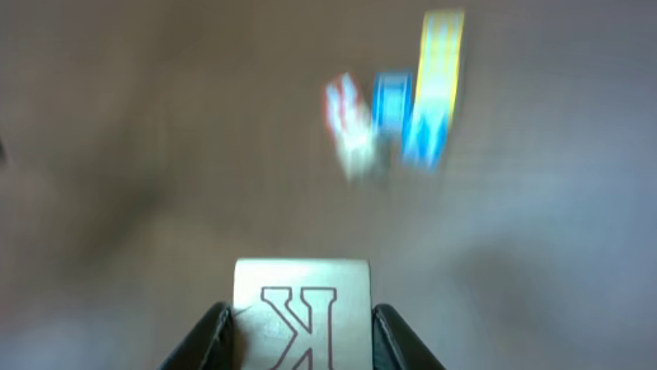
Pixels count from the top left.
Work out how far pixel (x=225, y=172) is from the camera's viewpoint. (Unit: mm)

about 423 mm

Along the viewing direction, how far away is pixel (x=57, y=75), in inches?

about 23.2 in

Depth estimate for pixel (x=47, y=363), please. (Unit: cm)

about 47.7 cm

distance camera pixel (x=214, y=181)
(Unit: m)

about 0.426 m

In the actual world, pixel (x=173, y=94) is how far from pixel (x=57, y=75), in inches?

about 10.1 in

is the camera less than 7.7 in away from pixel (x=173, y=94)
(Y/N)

N

